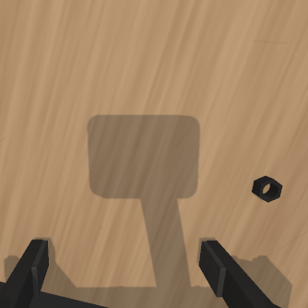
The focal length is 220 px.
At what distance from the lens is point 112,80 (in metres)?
0.09

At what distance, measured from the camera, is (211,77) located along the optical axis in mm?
99

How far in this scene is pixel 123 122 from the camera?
94 mm

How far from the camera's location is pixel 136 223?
10.5 centimetres

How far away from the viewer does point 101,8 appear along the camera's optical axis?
0.08 meters

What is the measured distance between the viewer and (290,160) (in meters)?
0.12

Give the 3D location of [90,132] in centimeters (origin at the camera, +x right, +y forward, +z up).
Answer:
(-2.8, 9.1, 1.0)

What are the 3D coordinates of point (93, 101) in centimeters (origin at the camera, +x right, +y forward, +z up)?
(-2.6, 8.9, 2.3)

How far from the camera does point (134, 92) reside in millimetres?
92

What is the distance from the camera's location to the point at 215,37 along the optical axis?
96mm

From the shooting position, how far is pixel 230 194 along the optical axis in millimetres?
113

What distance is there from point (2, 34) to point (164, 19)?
0.07 metres

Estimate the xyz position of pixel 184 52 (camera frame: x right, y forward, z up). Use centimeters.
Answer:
(1.0, 9.4, 4.2)
